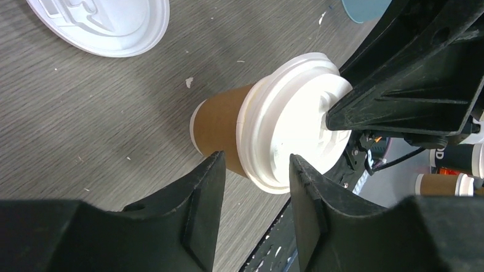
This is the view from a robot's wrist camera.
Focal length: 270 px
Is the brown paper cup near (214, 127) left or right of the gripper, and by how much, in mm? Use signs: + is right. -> -33
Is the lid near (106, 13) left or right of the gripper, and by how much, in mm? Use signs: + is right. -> -108
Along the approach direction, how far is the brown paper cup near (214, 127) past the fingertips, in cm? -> 4.7
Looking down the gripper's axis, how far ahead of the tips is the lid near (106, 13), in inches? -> 3.9
